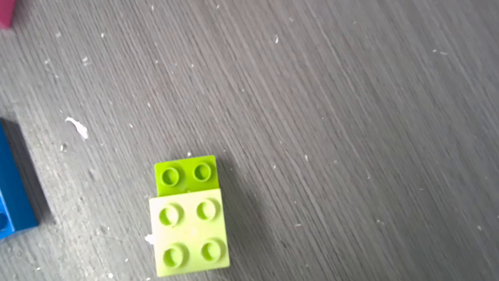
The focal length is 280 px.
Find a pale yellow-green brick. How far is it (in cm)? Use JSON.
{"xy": [190, 234], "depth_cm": 12.1}
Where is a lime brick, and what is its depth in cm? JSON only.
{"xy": [186, 175], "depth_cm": 14.1}
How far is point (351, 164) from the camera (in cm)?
16.5
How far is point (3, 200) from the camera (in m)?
0.14
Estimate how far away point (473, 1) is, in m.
0.18
